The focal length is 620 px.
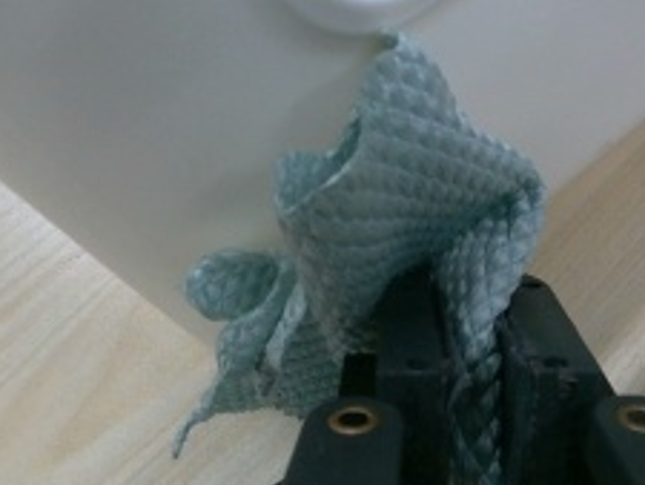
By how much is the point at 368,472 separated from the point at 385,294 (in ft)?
0.130

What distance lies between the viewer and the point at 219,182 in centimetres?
8.8

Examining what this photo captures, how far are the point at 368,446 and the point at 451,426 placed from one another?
0.022 m

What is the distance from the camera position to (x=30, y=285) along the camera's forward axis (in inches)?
7.72

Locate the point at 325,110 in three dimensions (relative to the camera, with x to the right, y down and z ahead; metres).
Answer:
(0.001, -0.018, 0.087)

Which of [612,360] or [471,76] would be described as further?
[612,360]

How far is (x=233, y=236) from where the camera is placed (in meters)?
0.097

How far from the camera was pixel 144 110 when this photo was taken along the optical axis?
7.8 cm

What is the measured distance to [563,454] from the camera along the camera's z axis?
0.234 ft

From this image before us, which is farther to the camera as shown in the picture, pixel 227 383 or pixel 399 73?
pixel 227 383

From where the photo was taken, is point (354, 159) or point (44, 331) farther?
point (44, 331)

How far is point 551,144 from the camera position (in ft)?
0.442

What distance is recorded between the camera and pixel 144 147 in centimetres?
8.1

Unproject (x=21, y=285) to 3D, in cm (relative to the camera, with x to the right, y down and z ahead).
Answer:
(-8.8, 1.3, 19.7)

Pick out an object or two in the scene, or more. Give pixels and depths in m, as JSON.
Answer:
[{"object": "crumpled pale-green waffle-textured cloth", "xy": [405, 239], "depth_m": 0.096}]

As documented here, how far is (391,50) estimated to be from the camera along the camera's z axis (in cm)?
8.3

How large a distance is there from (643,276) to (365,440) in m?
0.099

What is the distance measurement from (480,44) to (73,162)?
5.9cm
